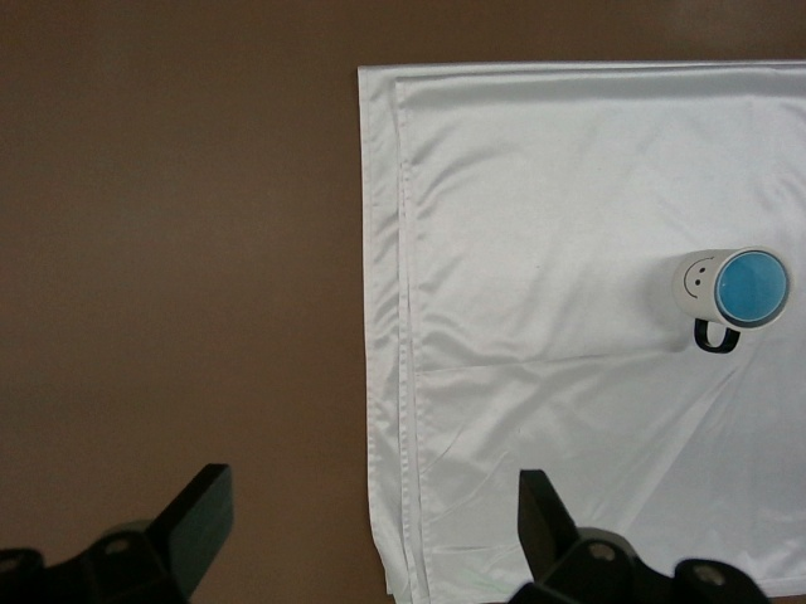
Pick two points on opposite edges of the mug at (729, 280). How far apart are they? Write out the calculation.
Physical size ~ 9.7 cm
Edge pixels: (715, 249), (753, 328)
Apparent size = sqrt((753 - 715)**2 + (328 - 249)**2) = 88 px
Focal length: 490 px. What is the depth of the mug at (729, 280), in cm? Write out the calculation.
Distance from the camera = focal length * physical size / apparent size = 490 * 9.7 / 88 = 54.0 cm
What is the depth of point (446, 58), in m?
0.578
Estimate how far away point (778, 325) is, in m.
0.627
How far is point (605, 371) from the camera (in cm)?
62.7
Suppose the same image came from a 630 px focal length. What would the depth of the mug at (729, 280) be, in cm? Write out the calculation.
Distance from the camera = focal length * physical size / apparent size = 630 * 9.7 / 88 = 69.4 cm
